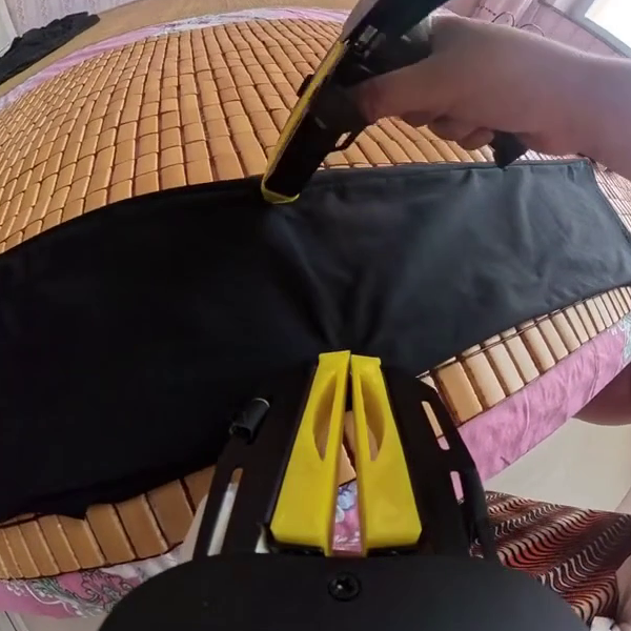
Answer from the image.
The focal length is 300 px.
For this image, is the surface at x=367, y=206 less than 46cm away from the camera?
yes

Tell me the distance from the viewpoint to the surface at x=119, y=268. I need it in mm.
211mm

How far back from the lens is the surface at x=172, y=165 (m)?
0.280m

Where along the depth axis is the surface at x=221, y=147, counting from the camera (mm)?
298mm

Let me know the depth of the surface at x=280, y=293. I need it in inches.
8.6in

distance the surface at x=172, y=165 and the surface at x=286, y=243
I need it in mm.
170mm

